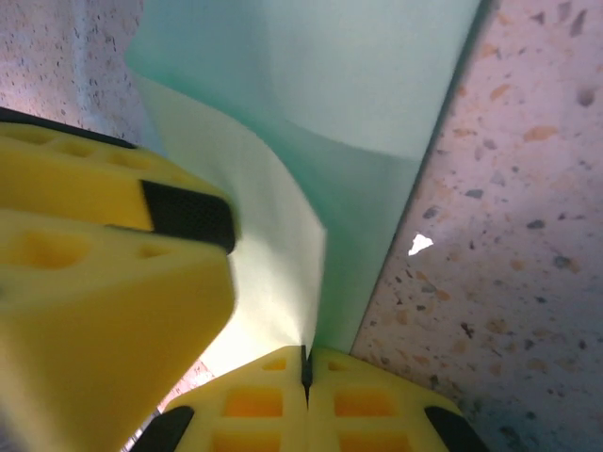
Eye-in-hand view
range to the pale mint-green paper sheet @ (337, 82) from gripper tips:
6.7 cm
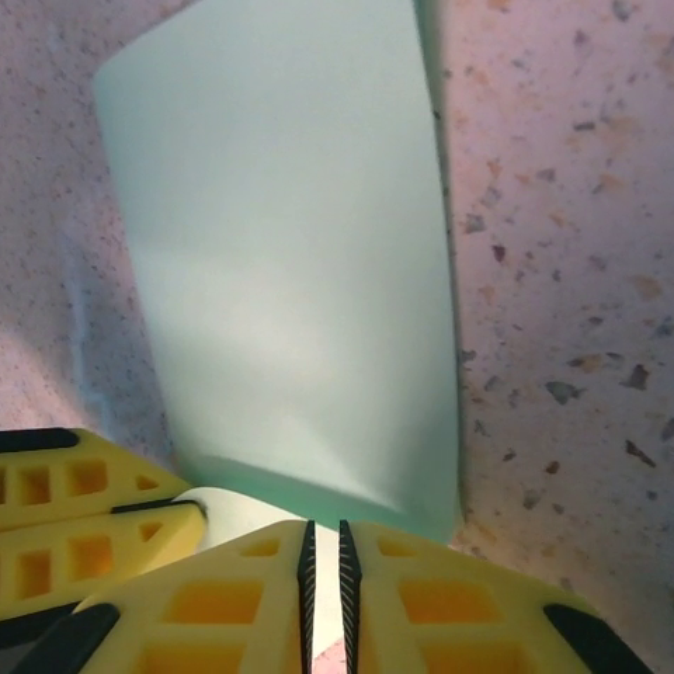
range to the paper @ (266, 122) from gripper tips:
7.9 cm
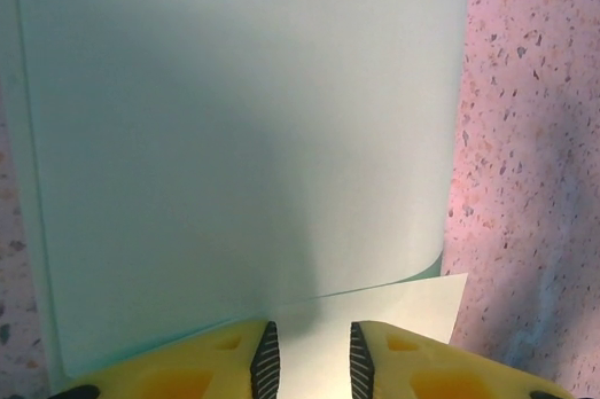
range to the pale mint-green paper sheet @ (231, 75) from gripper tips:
5.6 cm
